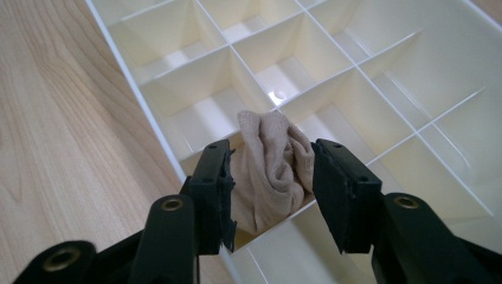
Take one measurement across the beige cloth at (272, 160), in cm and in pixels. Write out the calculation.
True size ≈ 5.9 cm
Opposite edges: (272, 113), (272, 225)
Size in the image = 225 − 113 = 112 px
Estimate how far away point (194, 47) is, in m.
0.229
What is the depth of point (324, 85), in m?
0.172
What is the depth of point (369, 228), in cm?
7.3
